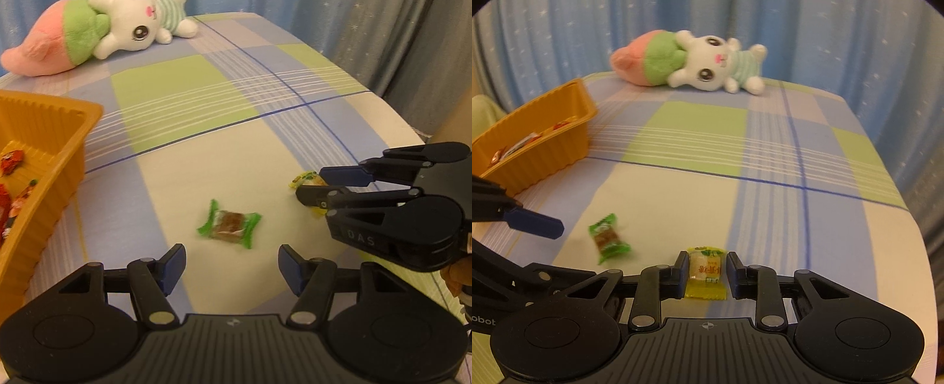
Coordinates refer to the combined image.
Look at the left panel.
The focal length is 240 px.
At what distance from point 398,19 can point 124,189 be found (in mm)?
1273

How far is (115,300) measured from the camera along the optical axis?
0.148m

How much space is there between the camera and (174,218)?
19.4 cm

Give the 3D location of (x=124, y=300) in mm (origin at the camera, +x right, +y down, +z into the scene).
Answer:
(-81, 79, 149)

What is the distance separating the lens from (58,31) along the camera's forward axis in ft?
0.718

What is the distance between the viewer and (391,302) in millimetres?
59

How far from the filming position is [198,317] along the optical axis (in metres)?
0.061

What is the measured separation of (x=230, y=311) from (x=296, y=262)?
0.081 m

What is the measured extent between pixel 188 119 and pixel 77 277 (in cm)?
21.3

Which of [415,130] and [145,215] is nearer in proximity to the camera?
[145,215]

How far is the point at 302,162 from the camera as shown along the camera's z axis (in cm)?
24.1

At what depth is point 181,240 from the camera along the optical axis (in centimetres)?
18.5

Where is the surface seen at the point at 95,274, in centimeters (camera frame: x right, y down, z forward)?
(-5.4, 3.2, 7.8)

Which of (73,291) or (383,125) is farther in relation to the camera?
(383,125)

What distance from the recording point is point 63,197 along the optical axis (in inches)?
6.61

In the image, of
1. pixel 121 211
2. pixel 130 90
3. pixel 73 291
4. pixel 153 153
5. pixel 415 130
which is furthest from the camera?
pixel 415 130

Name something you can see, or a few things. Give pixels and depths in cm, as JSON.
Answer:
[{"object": "green-wrapped candy", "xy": [230, 224], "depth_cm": 18.2}]

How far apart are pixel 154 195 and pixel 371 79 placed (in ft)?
4.180
